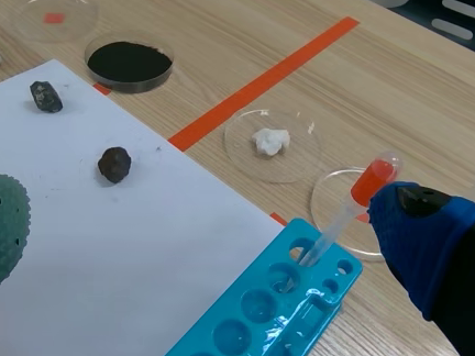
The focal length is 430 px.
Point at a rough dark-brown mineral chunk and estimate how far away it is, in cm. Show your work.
Pixel: (116, 163)
Opposite edges: (104, 152), (127, 175)
Apparent size = √((127 - 104)² + (175 - 152)²) = 33 px
Real size ≈ 2.5 cm
Distance = focal length × real size / apparent size = 430 × 2.5 / 33 = 32.6 cm
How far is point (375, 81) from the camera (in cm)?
48.0
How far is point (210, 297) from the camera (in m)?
0.303
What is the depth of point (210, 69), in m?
0.455
